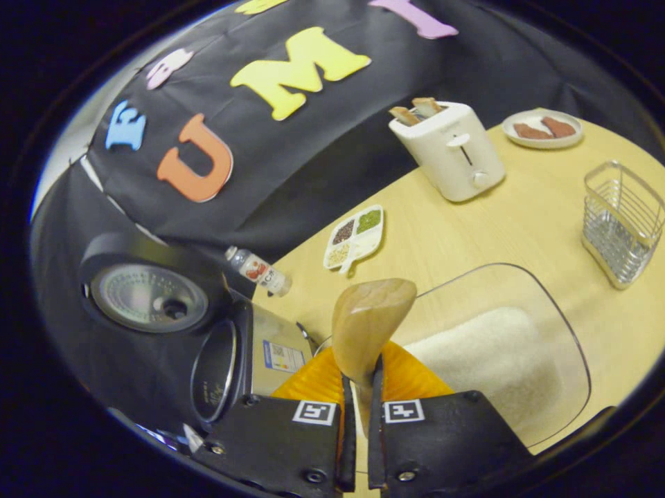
1. Checking: how far is the wooden spoon @ <370, 325> from my camera right now? Tell me briefly.
I'd estimate 8.4 centimeters.
2. Work out how far the white toaster @ <449, 149> is from the camera's viewpoint. Tell me briefly.
Its depth is about 24.8 centimeters.
3. Who's farther from the camera here, the small bottle @ <258, 270> or the spot at pixel <493, 173>? Tell me briefly.
The small bottle @ <258, 270>, by depth.
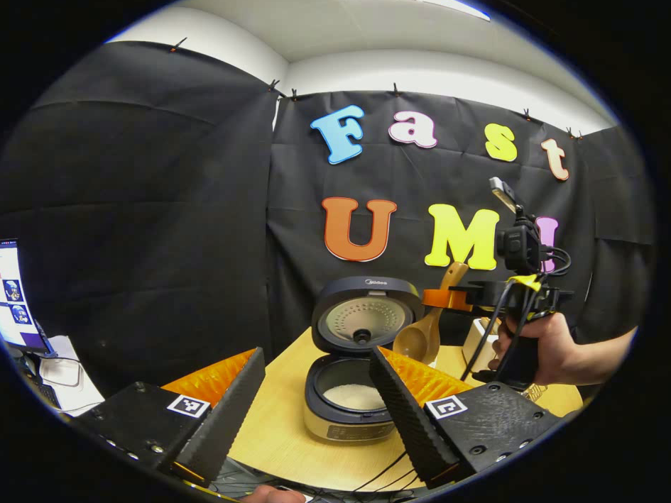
4. Checking: how far is the open rice cooker @ <351, 382> from my camera right now? Tell me briefly.
I'd estimate 46.2 centimeters.
5. Work out how far the spot at pixel <395, 113> is from the camera's viewpoint. Tell me briefly.
Its depth is about 85.8 centimeters.
6. Who's farther from the camera here, the spot at pixel <173, 275> or the spot at pixel <336, 409>? Tell me briefly.
The spot at pixel <173, 275>, by depth.
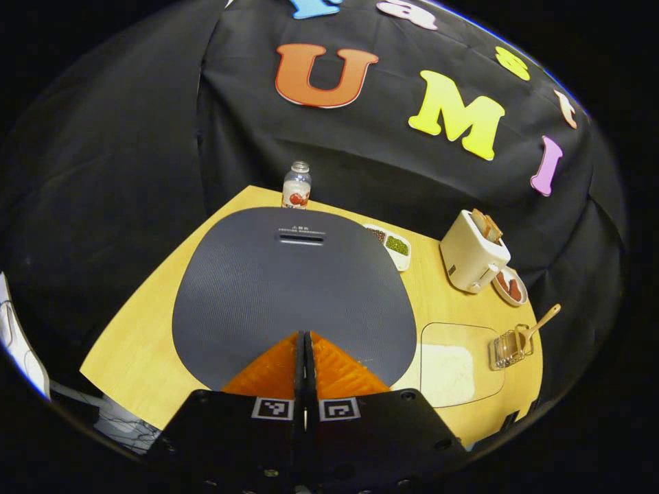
7. Checking: how far is the spot at pixel <351, 328> from my camera right now? Tell me briefly.
I'd estimate 16.6 centimeters.
8. Work out how far the spot at pixel <456, 160> is from the camera's viewpoint. Tell me briefly.
Its depth is about 61.0 centimeters.
9. Who's farther from the camera here, the spot at pixel <163, 194> or the spot at pixel <248, 390>? Tell me briefly.
The spot at pixel <163, 194>, by depth.
